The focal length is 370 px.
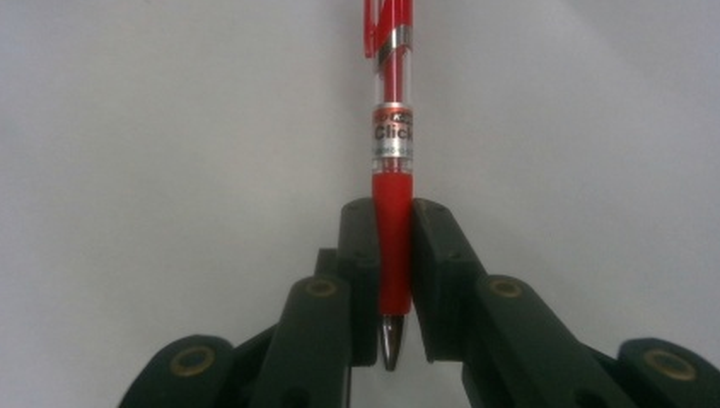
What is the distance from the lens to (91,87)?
138 mm

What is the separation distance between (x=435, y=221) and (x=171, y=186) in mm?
98

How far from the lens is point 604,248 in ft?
0.42

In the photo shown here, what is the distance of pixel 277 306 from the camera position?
4.97 inches

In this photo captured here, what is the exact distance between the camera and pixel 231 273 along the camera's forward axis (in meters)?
0.13

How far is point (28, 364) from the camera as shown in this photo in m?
0.12

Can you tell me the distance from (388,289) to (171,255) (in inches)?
3.30

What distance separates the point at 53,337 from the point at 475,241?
0.483 ft

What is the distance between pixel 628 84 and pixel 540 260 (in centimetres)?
7.6

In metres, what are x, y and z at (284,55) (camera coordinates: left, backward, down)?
(0.029, -0.140, -0.056)

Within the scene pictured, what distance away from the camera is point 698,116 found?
5.39 inches

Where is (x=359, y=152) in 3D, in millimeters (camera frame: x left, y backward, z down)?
(0, -134, -19)

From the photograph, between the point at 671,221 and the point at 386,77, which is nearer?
the point at 386,77

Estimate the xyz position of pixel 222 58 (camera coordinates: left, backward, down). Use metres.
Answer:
(0.052, -0.140, -0.055)

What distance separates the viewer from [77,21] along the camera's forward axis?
0.14 metres

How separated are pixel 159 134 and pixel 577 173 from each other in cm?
15.3

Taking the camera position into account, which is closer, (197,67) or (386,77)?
(386,77)

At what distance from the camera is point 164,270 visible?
5.03 inches

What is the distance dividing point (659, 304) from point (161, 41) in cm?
20.4

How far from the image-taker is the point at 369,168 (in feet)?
0.44
